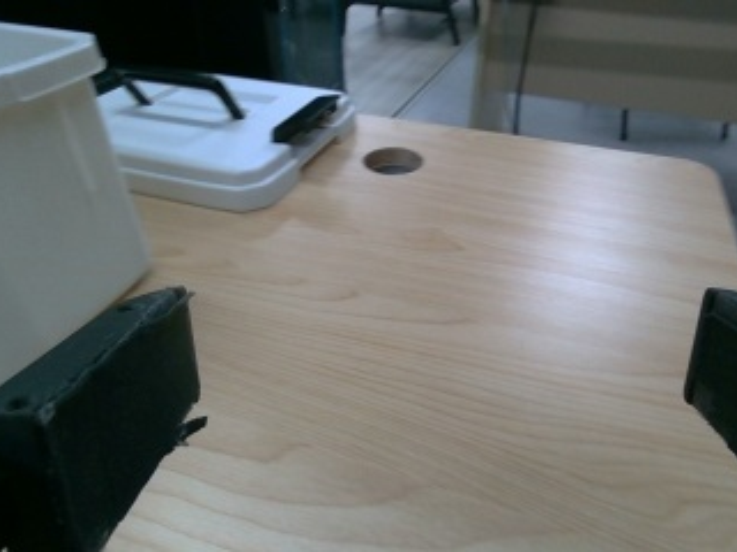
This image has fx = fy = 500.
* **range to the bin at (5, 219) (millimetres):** 211
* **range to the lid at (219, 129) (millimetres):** 394
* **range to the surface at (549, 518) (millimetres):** 180
